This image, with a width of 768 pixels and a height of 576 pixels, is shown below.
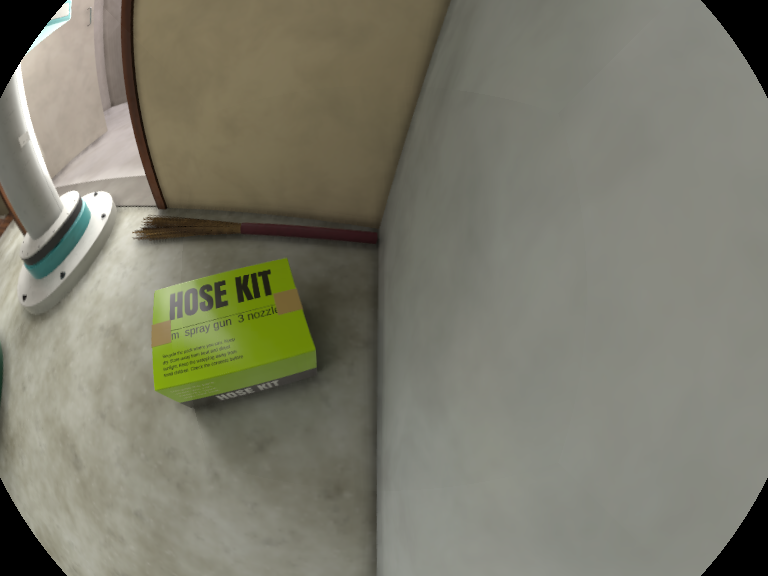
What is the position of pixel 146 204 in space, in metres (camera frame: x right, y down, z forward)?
(-0.801, -0.282, 0.575)

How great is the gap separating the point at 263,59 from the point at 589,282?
60.8 cm

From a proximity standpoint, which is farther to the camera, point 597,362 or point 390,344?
point 390,344

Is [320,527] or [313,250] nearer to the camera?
[320,527]

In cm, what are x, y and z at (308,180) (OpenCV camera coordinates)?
(-18.8, -26.7, 58.6)

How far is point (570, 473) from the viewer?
2.57 inches

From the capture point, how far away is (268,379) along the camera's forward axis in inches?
14.56

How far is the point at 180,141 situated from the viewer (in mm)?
438

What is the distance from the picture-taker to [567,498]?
6.0 centimetres

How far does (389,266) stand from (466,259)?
0.312 m

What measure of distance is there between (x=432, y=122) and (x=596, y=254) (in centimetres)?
33.0

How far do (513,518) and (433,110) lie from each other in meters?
0.448

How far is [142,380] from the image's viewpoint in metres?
0.332

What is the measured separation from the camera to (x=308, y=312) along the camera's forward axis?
0.522 m

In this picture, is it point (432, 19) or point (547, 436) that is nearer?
point (547, 436)

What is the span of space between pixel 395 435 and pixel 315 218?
1.914 feet

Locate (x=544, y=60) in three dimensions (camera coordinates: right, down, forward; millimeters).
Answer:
(99, -140, 92)

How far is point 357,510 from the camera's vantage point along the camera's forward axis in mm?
319

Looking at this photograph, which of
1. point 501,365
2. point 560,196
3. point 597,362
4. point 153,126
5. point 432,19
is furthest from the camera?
point 153,126

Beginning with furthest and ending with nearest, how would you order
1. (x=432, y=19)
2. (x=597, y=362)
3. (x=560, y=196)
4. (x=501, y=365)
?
(x=432, y=19), (x=501, y=365), (x=560, y=196), (x=597, y=362)

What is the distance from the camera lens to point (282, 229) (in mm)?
603

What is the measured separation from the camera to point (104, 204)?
48.5cm

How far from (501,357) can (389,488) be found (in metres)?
0.291
